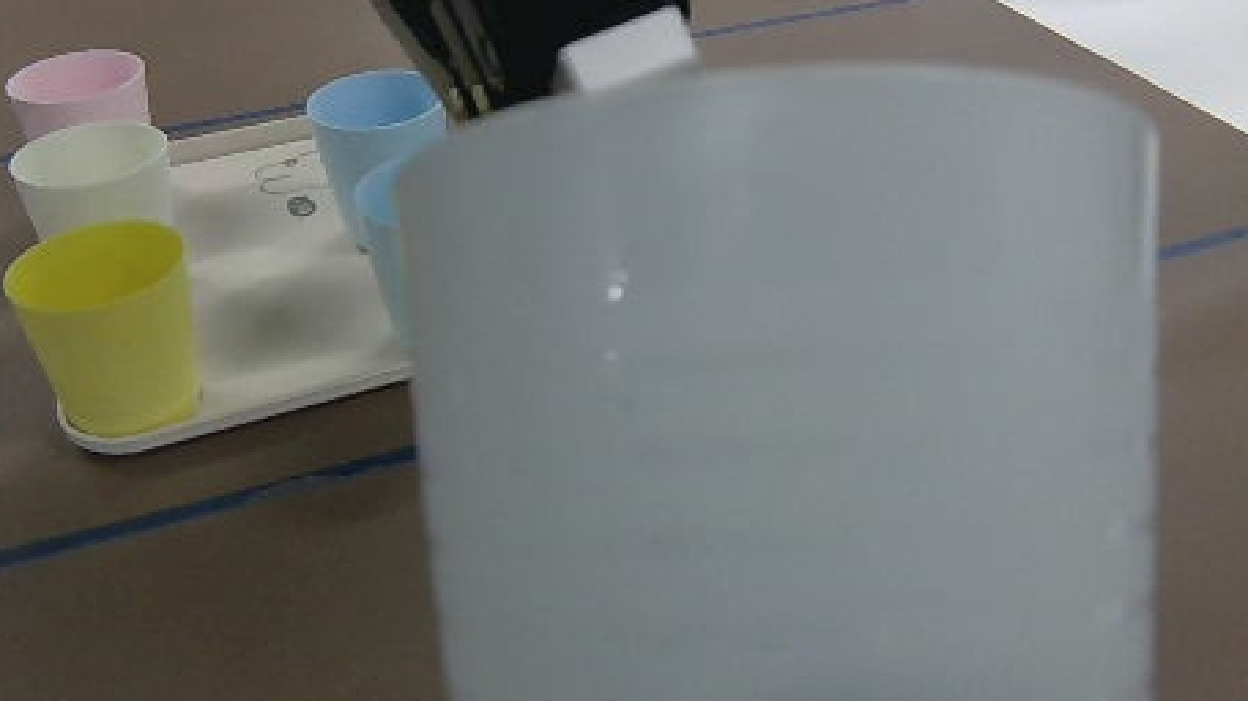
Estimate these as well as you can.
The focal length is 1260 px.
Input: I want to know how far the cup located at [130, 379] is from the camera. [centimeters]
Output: 56.1 cm.
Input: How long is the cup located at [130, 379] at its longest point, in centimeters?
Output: 9.7 cm.
